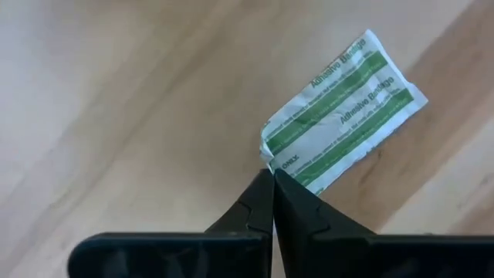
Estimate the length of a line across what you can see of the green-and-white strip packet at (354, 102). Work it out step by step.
True size ≈ 5.3 cm
Endpoints: (278, 168), (396, 67)
Size in the image = sqrt((396 - 278)^2 + (168 - 67)^2) = 155 px
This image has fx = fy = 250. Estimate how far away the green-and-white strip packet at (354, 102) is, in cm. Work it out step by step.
Depth = focal length * true size / size in the image = 250 * 5.3 / 155 = 8.5 cm
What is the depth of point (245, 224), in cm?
6.1
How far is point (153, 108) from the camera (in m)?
0.084
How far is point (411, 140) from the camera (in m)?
0.088
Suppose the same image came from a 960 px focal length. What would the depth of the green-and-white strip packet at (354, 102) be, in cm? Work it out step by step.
Depth = focal length * true size / size in the image = 960 * 5.3 / 155 = 32.8 cm
